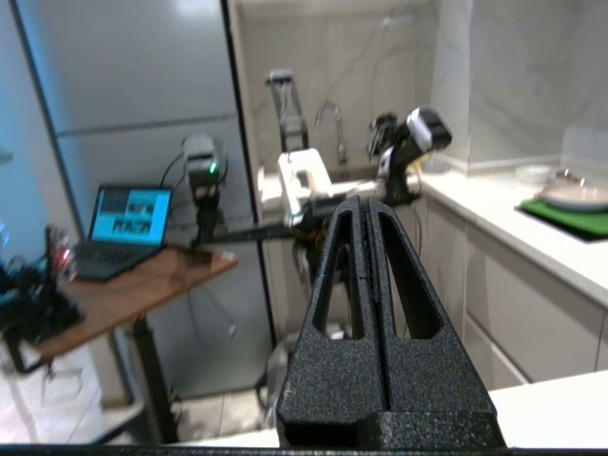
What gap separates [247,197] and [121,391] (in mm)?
1077

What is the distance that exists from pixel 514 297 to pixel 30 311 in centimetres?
120.4

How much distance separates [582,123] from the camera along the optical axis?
1489 millimetres

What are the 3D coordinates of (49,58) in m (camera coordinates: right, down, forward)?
(-0.861, -0.576, 1.453)

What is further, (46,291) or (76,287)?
(76,287)

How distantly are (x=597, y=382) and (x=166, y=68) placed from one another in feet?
4.940

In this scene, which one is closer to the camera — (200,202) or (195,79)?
(200,202)

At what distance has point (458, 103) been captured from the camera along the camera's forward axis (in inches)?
64.74

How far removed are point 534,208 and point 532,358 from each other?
408 mm

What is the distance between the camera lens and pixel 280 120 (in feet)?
4.848

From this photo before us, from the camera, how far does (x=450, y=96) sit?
1719 mm

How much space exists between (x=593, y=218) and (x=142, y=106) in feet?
4.819

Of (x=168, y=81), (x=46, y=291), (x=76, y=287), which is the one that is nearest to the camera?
(x=46, y=291)

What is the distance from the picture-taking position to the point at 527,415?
475mm

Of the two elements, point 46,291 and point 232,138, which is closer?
point 46,291

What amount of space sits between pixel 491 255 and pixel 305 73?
52.88 inches

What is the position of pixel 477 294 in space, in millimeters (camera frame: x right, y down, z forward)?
(584, 225, 1343)

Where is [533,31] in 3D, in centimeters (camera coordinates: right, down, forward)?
(85.0, -72.8, 147.3)

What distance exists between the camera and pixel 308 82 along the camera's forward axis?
2103 mm

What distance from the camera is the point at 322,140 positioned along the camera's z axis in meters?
2.208

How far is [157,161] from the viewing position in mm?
1593

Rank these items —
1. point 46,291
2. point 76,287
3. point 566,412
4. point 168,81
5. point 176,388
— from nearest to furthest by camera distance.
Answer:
1. point 566,412
2. point 46,291
3. point 76,287
4. point 168,81
5. point 176,388

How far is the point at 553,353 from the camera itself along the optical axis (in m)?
0.960
